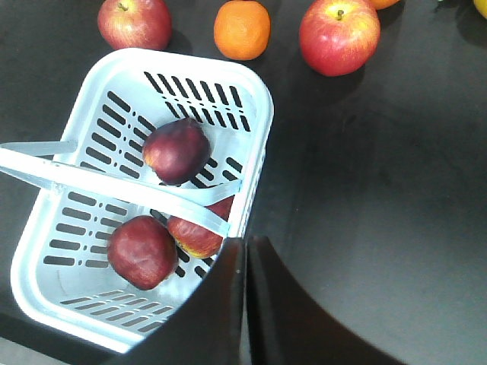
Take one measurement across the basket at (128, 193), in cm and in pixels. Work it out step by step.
True size ~ 30.1 cm
Endpoints: (14, 292), (260, 80)
Apparent size = sqrt((260 - 14)**2 + (292 - 80)**2) = 325 px
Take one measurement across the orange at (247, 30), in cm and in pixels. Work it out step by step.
True size ~ 7.5 cm
Endpoints: (214, 30), (270, 30)
Apparent size = 270 - 214 = 56 px
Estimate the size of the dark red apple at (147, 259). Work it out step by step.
True size ~ 8.0 cm
Endpoints: (120, 225), (164, 279)
Apparent size = sqrt((164 - 120)**2 + (279 - 225)**2) = 70 px
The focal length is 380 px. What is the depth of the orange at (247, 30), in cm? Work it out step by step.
Depth = focal length * true size / apparent size = 380 * 7.5 / 56 = 50.9 cm
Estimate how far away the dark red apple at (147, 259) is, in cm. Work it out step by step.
Depth = focal length * true size / apparent size = 380 * 8.0 / 70 = 43.4 cm
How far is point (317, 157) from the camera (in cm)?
48.8
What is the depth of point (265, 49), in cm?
54.8
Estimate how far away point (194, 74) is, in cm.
39.7
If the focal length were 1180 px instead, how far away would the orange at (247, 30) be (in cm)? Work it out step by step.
Depth = focal length * true size / apparent size = 1180 * 7.5 / 56 = 158.0 cm
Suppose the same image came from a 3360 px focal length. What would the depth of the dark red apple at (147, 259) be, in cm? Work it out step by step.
Depth = focal length * true size / apparent size = 3360 * 8.0 / 70 = 384.0 cm
